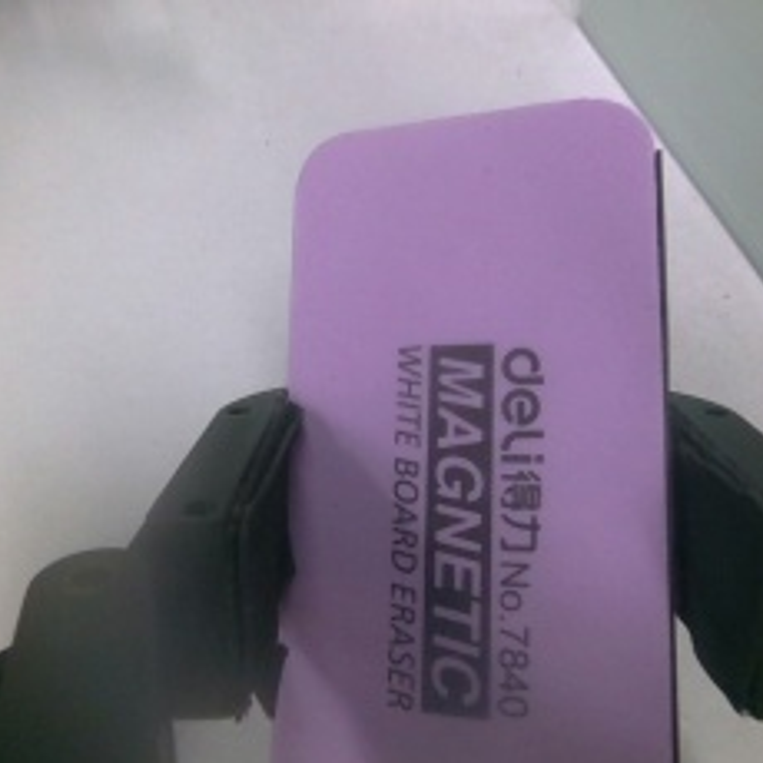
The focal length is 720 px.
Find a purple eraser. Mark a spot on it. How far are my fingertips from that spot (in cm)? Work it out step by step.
Where the fingertips would meet: at (460, 439), depth ≈ 11.2 cm
Purple eraser: at (479, 625), depth ≈ 7.6 cm
Forward = object depth - fingertip depth = 7.6 - 11.2 = -3.6 cm
Right of the fingertips ≈ -0.1 cm
Down from the fingertips ≈ 1.7 cm
Straight-line distance = √(forward² + right² + down²) = √((-3.6)² + (-0.1)² + 1.7²) = 4.0 cm
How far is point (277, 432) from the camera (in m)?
0.084
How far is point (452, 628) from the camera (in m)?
0.077
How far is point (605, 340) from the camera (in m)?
0.079
